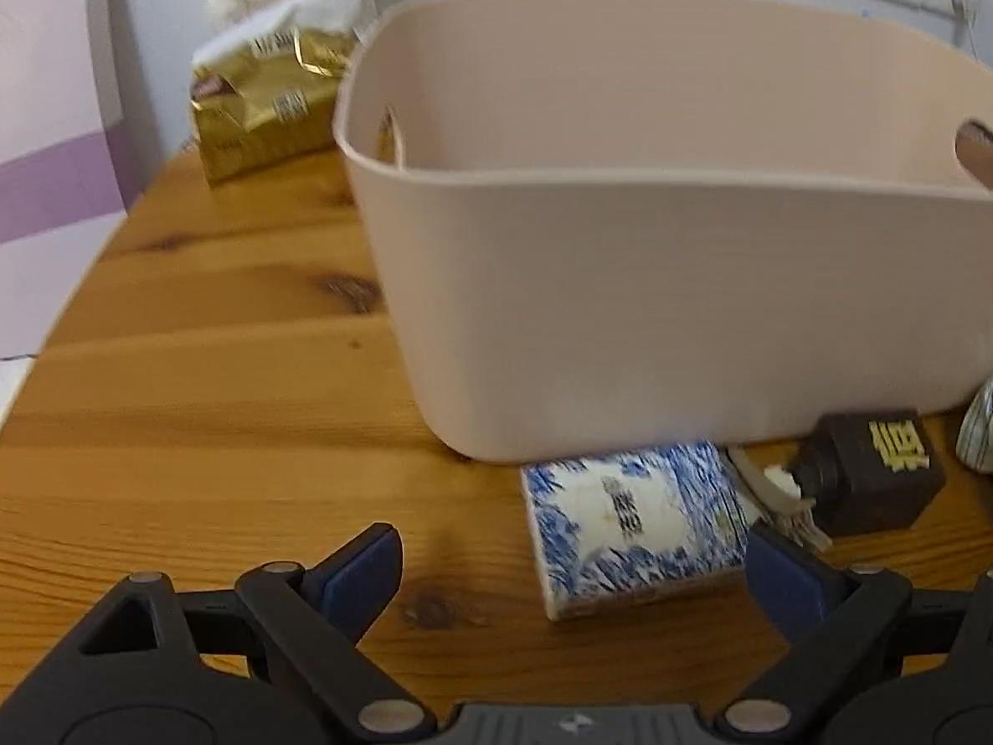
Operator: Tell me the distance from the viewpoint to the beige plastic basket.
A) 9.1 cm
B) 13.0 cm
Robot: B)
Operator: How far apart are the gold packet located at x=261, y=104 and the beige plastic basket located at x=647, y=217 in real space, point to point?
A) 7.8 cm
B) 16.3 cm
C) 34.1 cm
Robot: C)
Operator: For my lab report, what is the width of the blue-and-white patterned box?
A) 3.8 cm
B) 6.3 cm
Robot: B)
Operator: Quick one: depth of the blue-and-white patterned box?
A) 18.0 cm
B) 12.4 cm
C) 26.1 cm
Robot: A)
